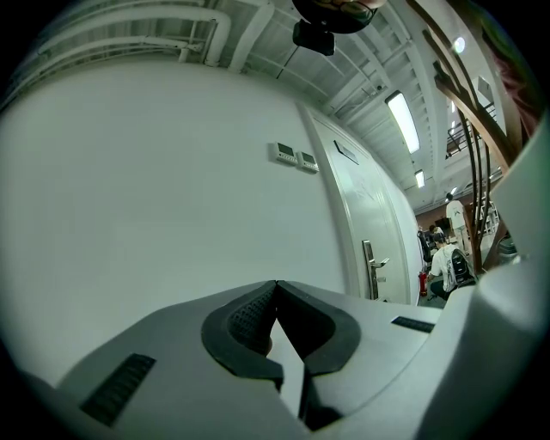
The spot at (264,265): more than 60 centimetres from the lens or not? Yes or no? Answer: No
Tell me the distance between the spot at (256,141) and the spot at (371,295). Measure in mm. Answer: 813 millimetres
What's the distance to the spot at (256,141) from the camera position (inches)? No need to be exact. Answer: 16 inches
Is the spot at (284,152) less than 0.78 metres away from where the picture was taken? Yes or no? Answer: Yes
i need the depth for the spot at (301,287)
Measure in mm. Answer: 89 millimetres
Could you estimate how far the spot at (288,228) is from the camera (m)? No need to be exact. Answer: 0.35 metres
